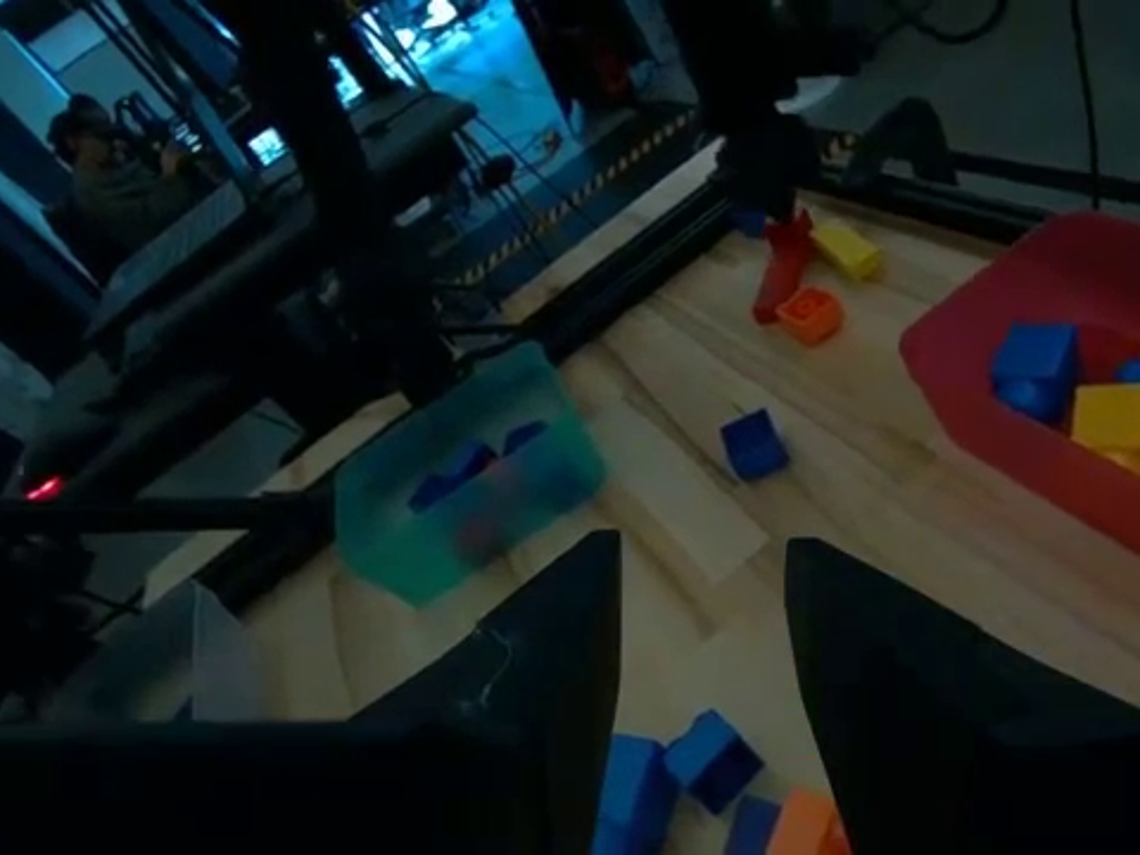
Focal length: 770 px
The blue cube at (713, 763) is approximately 34 millimeters in width.
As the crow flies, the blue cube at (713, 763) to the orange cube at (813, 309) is 312 millimeters.
